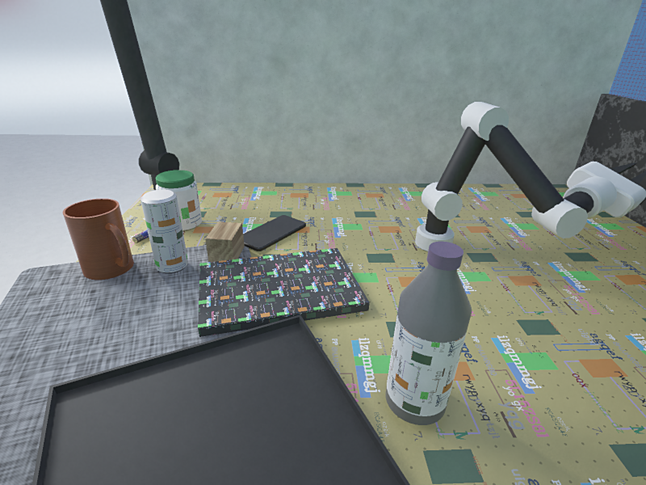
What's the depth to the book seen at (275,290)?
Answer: I'd estimate 23.0 inches.
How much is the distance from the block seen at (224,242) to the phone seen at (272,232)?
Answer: Straight line: 5.4 inches.
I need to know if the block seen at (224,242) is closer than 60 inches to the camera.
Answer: Yes.
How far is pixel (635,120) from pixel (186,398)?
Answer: Looks like 42.6 inches.
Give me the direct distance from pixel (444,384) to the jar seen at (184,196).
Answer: It comes to 23.1 inches.
